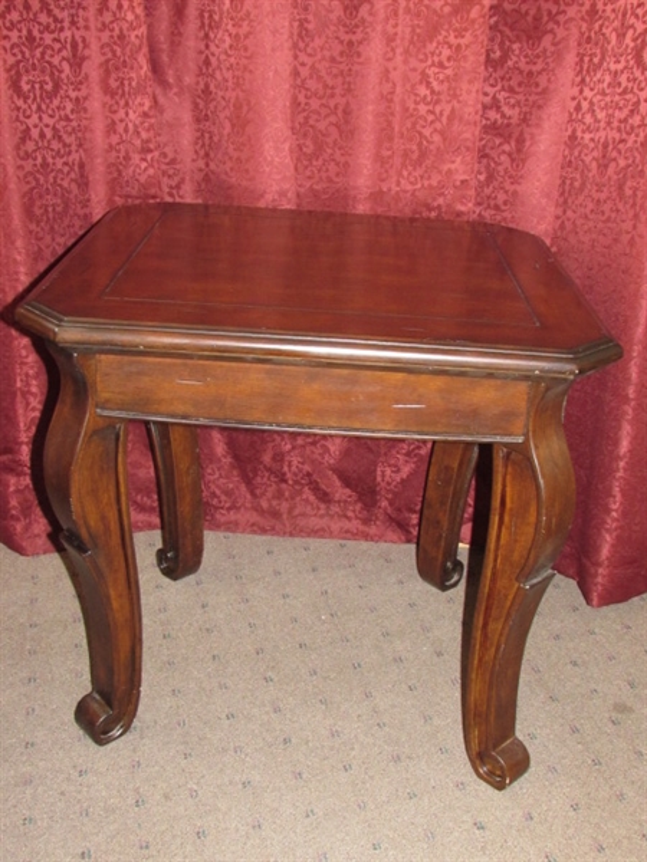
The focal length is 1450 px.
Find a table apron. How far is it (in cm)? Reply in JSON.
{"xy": [314, 397], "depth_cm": 166.5}
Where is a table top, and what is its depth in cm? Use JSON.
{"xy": [319, 290], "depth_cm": 172.9}
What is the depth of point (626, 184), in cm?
204.2
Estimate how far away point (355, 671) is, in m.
2.141
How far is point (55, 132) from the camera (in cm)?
211.2
